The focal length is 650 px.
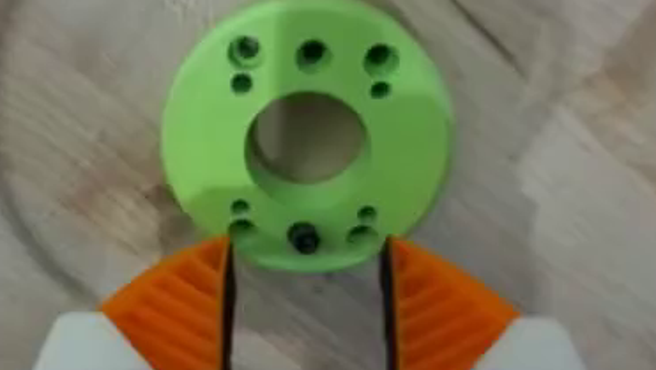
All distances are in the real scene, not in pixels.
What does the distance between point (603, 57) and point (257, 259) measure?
126mm

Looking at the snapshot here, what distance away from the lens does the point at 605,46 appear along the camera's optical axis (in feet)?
0.679

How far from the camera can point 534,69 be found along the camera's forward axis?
20.9 cm

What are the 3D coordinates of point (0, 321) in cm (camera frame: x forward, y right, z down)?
(24.0, -12.6, 5.2)

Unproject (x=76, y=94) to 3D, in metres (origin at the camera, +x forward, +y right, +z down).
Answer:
(0.206, -0.081, -0.029)

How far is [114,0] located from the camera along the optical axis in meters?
0.195

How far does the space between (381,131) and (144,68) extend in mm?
77

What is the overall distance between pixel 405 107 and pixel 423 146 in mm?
13

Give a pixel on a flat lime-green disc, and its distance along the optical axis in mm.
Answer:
[305,84], 186 mm

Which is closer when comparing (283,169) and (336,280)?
(283,169)

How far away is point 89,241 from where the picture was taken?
0.227 m

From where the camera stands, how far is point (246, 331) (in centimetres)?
24.6

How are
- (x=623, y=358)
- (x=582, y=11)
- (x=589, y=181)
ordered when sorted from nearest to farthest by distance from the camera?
(x=582, y=11), (x=589, y=181), (x=623, y=358)

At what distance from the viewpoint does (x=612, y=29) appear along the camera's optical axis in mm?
205

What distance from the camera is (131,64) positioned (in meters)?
0.203

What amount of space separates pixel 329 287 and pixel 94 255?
0.087m

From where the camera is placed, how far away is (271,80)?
0.186 metres

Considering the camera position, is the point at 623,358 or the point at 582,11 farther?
the point at 623,358
